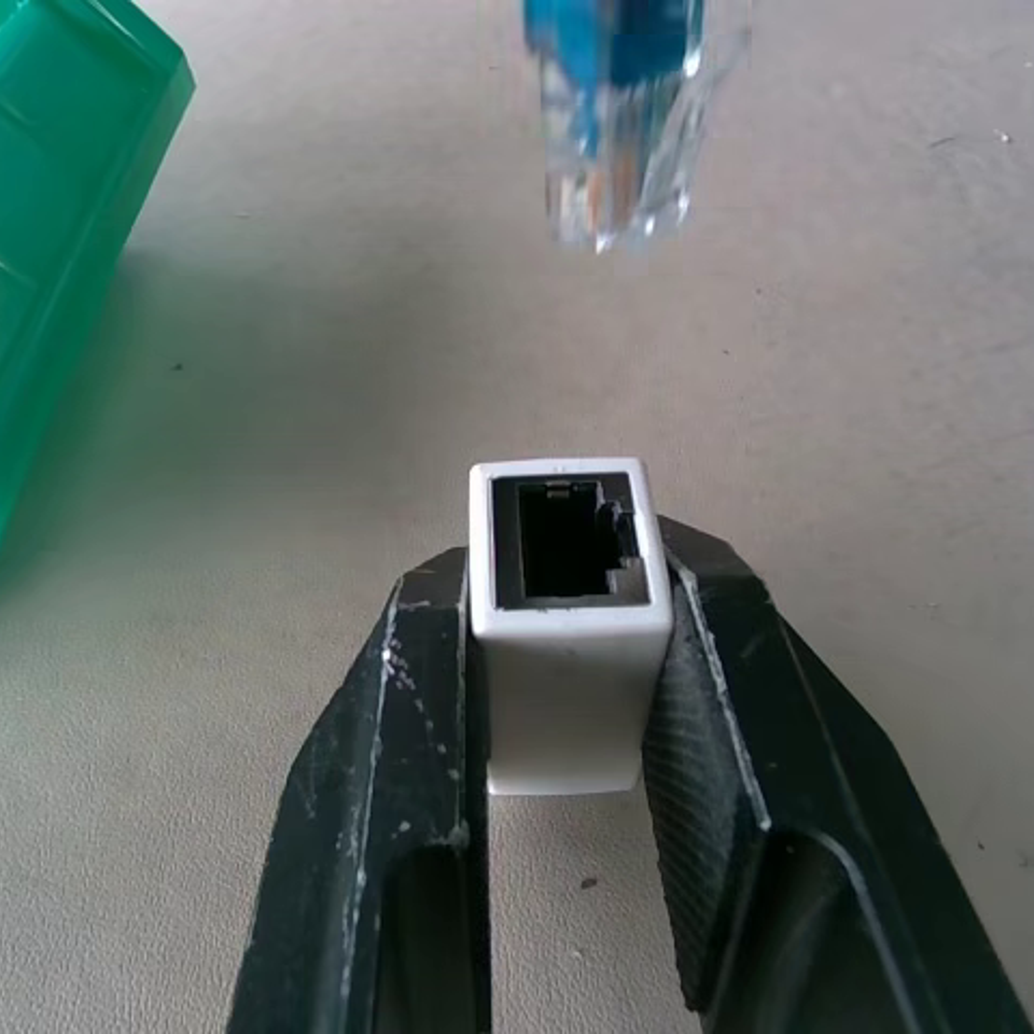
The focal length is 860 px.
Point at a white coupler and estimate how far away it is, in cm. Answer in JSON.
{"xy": [565, 612], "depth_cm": 7.6}
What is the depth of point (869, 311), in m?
0.15
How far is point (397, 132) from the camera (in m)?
0.20
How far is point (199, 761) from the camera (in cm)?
10.3
